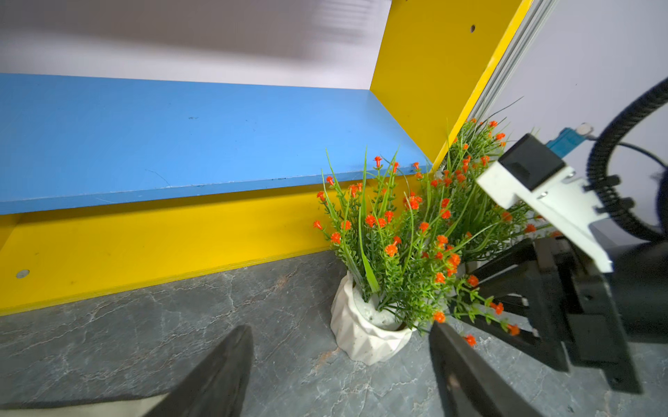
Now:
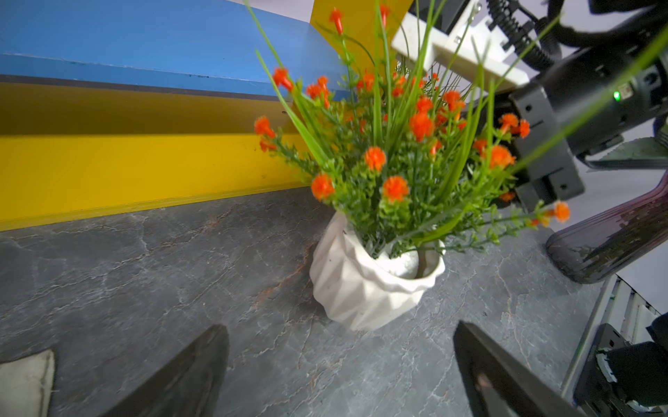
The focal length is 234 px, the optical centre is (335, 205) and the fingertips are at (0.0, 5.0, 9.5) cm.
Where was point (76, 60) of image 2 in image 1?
[199, 184]
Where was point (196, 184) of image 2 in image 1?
[270, 246]
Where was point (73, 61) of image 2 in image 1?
[198, 185]
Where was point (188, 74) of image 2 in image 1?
[271, 179]
